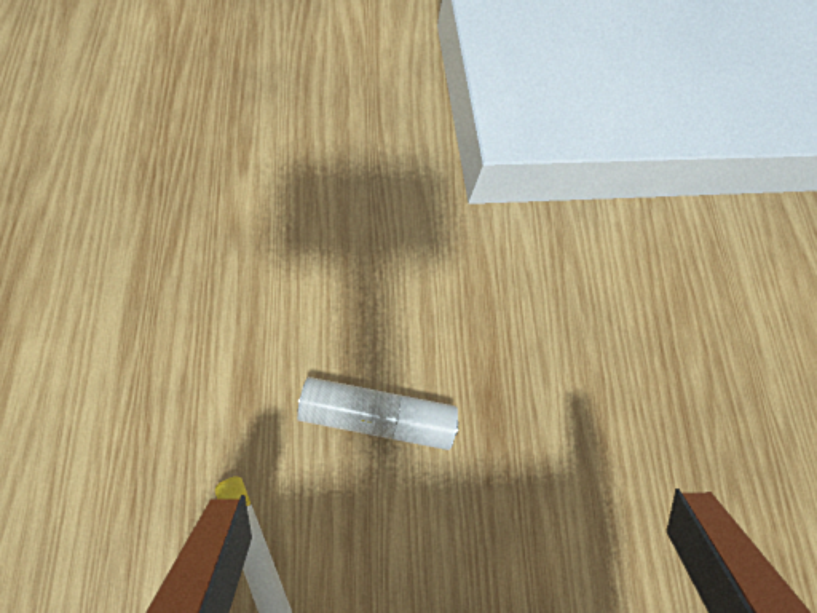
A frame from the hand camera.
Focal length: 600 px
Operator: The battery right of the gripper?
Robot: No
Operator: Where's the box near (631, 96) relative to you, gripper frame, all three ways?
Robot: Right 75 millimetres, up 75 millimetres, forward 142 millimetres
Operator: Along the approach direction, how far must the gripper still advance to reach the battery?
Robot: Around 53 millimetres
